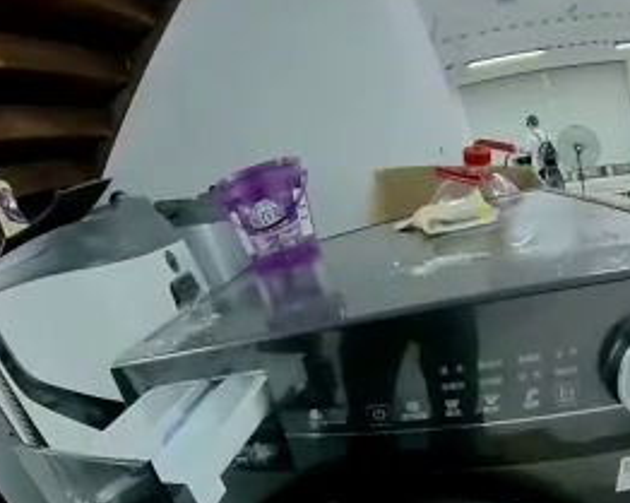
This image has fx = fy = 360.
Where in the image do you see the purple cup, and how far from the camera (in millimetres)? (268, 210), 662 millimetres
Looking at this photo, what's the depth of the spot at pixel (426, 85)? 1667 millimetres, roughly.
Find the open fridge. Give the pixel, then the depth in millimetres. I can't spot any open fridge.
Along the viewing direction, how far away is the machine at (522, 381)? Somewhere near 235 millimetres.
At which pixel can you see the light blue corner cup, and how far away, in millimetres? I'd need a view that shows the light blue corner cup, and this one doesn't.
